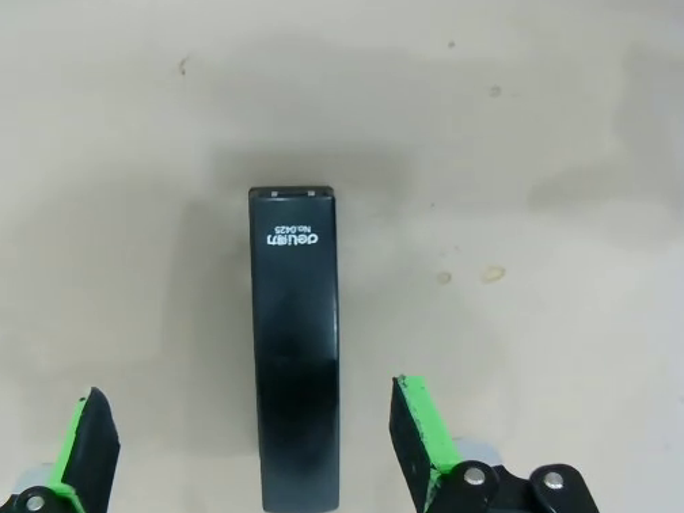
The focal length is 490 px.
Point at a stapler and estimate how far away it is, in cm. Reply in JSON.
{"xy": [296, 364], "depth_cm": 16.0}
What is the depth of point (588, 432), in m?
0.221
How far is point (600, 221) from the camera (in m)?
0.196
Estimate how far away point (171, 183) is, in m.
0.185
